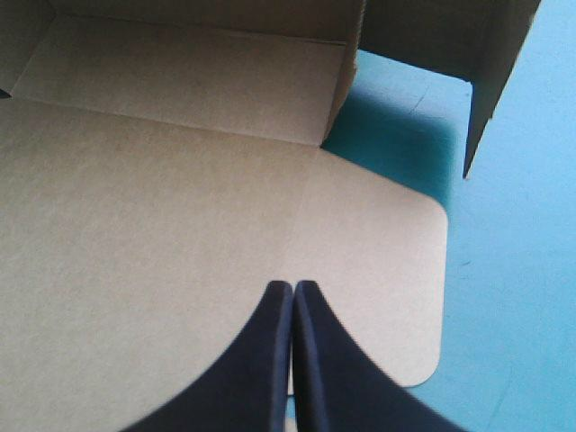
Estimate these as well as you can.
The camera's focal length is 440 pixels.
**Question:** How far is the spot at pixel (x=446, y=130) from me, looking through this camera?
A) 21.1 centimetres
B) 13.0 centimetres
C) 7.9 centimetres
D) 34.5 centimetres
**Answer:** D) 34.5 centimetres

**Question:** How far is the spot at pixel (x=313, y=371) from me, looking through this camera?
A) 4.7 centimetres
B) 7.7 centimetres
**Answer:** B) 7.7 centimetres

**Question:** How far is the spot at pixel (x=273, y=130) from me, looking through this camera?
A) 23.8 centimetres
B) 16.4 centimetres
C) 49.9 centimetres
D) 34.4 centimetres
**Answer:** D) 34.4 centimetres

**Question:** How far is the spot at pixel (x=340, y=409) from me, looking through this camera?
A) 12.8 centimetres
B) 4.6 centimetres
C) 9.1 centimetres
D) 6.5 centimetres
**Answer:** D) 6.5 centimetres

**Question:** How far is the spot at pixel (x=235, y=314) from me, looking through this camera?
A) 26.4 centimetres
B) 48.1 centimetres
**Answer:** A) 26.4 centimetres

